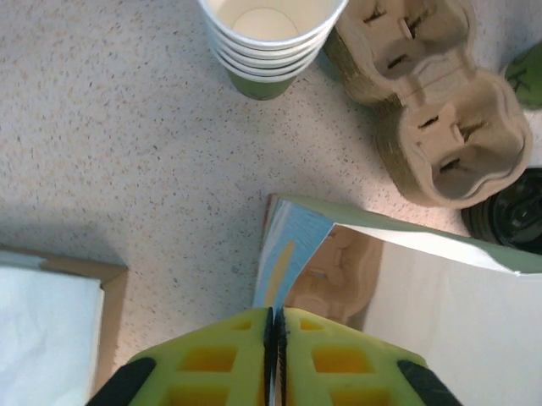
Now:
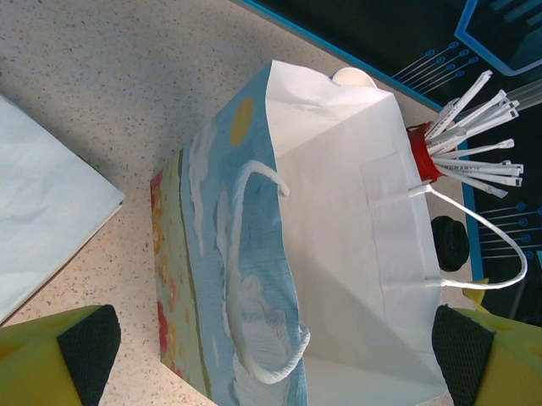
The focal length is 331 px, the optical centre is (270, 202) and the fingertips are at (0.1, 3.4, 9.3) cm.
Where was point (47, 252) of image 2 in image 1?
[73, 366]
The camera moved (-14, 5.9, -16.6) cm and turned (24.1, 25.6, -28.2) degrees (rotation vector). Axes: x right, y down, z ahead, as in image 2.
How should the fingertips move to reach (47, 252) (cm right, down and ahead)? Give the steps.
In image 1: (73, 366)
Lens distortion: small
Without the rotation = (73, 366) rotated by (-24.1, -25.6, 28.2) degrees = (-676, 494)
Disparity in x = -676 − 47 = -723 px
Pixels from centre = -676 − 270 = -946 px
Depth = (focal length × move right − pixels from centre × move ahead) ÷ disparity = (331 × (-14) − (-946) × (-16.6)) ÷ (-723) = (-4634 − 15703.6) ÷ (-723) = -20337.6 ÷ (-723) = 28.1 cm
Right of the camera ≈ -19.3 cm
Down from the camera ≈ 4.3 cm
Offset = (right, down, depth) − fingertips = (-19.3, 4.3, 28.1) − (0.1, 3.4, 9.3) = (-19.4, 0.9, 18.8) cm
Between the fingers? no
